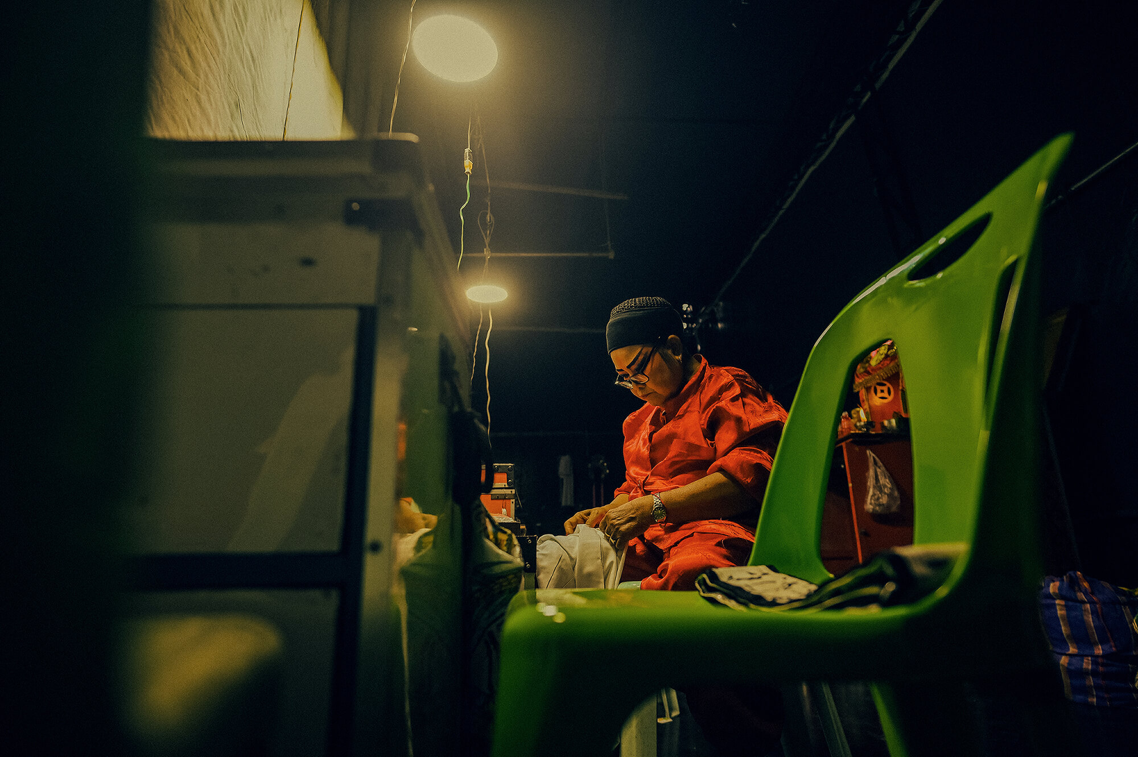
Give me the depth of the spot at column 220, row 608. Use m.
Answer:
0.569m.
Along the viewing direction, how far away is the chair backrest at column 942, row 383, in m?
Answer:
0.617m.
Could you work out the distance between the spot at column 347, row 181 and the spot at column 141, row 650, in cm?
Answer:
51.0cm.
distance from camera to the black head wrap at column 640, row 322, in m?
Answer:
1.479m.
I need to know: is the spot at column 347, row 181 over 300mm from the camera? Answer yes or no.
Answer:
Yes.
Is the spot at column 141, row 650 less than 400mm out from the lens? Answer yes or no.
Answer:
No.
